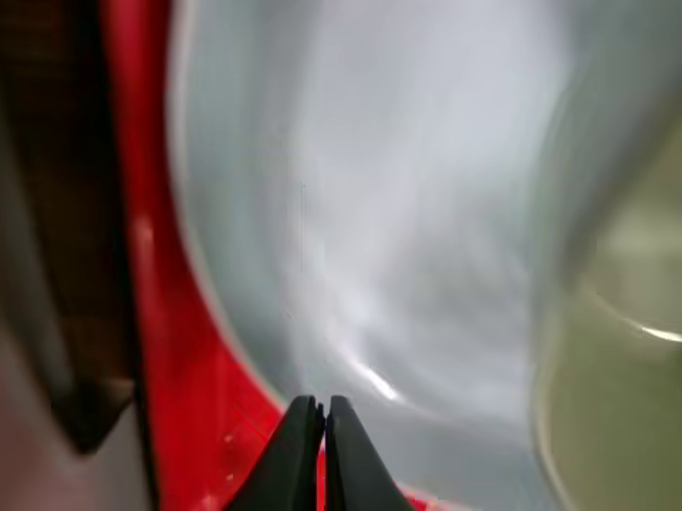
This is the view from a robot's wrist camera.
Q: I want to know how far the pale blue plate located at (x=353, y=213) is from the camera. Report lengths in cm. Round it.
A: 11 cm
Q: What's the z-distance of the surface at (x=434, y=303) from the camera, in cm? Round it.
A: 12 cm
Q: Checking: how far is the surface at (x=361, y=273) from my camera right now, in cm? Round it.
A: 11 cm
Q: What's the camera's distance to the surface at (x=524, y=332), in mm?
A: 120 mm
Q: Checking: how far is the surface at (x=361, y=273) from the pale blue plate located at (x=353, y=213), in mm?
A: 16 mm
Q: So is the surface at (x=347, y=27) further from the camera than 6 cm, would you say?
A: yes
